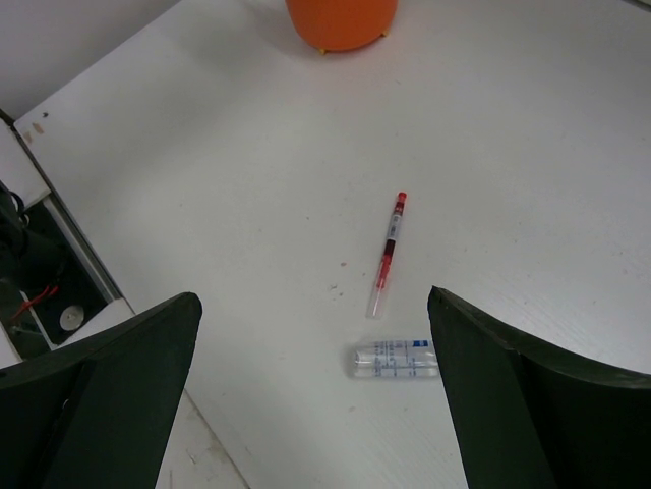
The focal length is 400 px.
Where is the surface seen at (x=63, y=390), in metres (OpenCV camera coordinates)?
(-0.049, 0.026, 0.073)

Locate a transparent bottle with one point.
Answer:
(397,359)

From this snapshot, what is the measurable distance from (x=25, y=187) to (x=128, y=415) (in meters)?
0.589

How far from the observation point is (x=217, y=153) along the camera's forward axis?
51.5 cm

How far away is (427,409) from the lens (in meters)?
0.362

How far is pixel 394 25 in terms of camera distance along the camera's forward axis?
1.797 ft

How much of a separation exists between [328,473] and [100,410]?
1.055 feet

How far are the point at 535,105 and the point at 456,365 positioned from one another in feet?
1.468

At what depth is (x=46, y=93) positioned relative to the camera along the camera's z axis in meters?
0.646

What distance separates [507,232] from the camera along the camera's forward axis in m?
0.411

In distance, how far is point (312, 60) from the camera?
548 mm

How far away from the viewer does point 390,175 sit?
0.460 meters

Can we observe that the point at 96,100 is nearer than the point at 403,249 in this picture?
No

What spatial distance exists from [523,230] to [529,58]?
0.234m

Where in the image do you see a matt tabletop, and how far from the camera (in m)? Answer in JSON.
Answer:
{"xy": [225, 173], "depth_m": 0.501}

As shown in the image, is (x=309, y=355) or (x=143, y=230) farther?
(x=143, y=230)

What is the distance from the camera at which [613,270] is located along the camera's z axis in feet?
1.245

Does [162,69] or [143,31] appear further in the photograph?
[143,31]

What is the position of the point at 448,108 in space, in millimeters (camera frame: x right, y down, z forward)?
(145, -167, 481)
